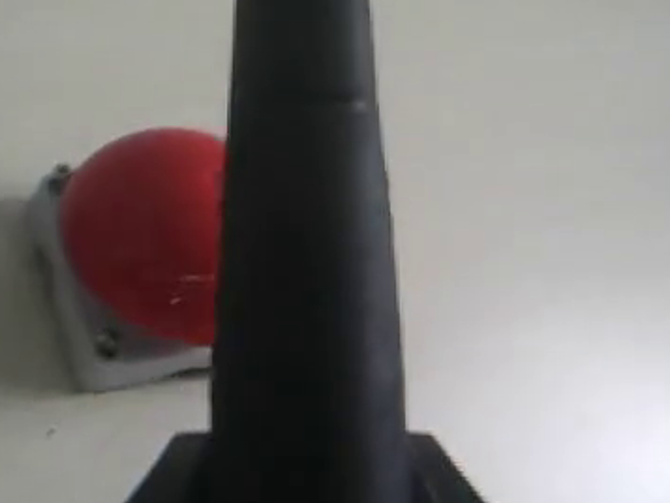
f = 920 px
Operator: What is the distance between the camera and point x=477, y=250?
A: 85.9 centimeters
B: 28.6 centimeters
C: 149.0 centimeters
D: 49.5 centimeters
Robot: D
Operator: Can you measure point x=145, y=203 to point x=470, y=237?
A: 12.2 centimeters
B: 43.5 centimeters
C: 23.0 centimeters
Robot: C
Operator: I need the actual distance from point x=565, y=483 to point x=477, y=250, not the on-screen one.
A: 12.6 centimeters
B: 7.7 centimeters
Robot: A
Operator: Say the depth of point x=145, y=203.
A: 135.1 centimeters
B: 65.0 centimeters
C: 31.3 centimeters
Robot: C
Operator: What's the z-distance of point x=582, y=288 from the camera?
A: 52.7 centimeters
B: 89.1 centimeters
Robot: A
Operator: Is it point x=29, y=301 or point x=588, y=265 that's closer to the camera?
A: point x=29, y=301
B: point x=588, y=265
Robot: A
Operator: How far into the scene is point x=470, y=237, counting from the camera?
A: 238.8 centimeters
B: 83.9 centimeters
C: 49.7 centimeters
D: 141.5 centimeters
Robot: C
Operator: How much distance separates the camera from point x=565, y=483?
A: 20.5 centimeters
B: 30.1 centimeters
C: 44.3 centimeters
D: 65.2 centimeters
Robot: C
